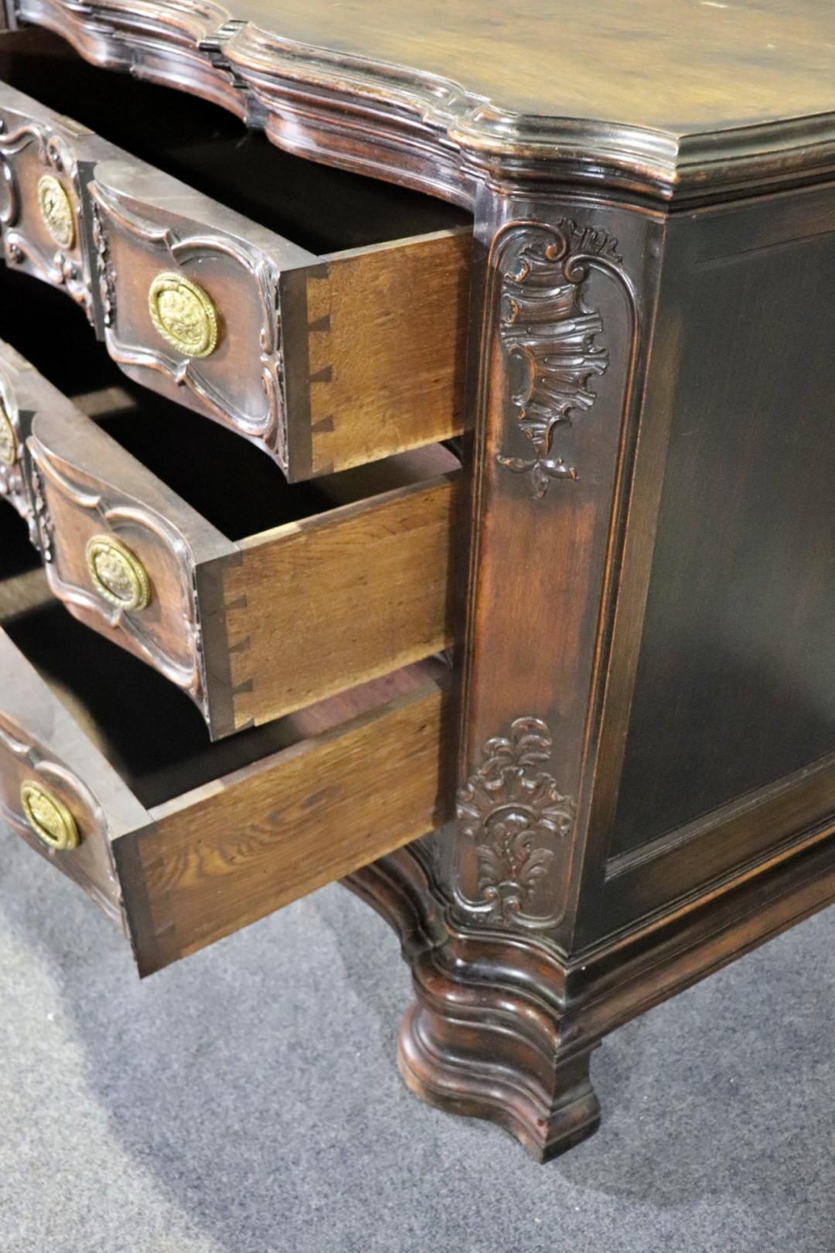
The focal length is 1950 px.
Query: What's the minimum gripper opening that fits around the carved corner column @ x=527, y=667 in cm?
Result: 11
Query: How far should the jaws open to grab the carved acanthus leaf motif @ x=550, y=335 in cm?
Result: 7
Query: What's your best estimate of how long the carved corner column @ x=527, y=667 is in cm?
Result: 68
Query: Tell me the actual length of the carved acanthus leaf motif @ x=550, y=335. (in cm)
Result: 18
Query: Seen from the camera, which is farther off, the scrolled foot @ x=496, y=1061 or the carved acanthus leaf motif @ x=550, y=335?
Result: scrolled foot
